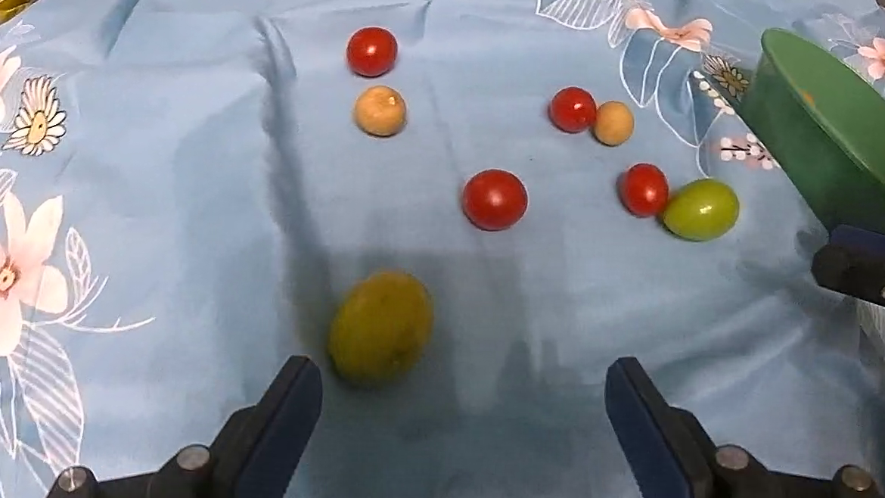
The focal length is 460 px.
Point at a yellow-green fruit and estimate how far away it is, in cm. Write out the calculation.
Pixel: (383, 324)
Opposite edges: (339, 308), (423, 350)
Span in pixels = sqrt((423 - 339)^2 + (350 - 308)^2) = 94 px
Actual span: about 3.2 cm
Depth = focal length * actual span / span in pixels = 460 * 3.2 / 94 = 15.7 cm
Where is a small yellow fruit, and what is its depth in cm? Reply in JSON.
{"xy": [378, 112], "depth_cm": 22.5}
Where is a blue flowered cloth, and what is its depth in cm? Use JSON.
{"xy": [147, 201], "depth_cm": 18.6}
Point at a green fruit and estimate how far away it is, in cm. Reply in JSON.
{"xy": [702, 211], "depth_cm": 21.5}
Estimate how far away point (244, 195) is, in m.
0.172
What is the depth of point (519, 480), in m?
0.139
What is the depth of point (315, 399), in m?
0.098
